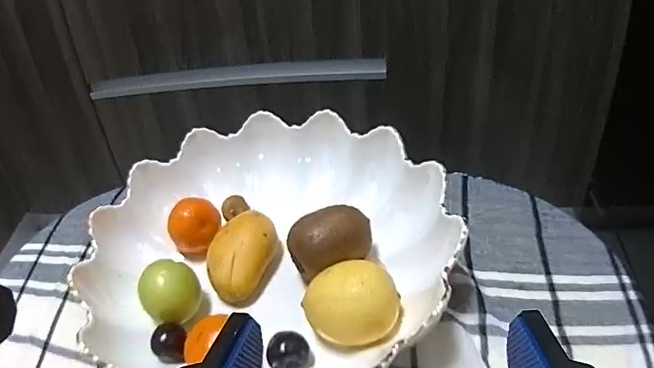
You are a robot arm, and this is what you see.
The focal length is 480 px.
With the camera looking straight north, which compass direction, east or west, leads from the yellow fruit at (353,305) toward the green fruit at (169,291)? Format: JSON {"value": "west"}
If the yellow fruit at (353,305) should be pushed away from the green fruit at (169,291), do the fingers go on its right or left side in the camera image? Format: JSON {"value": "left"}
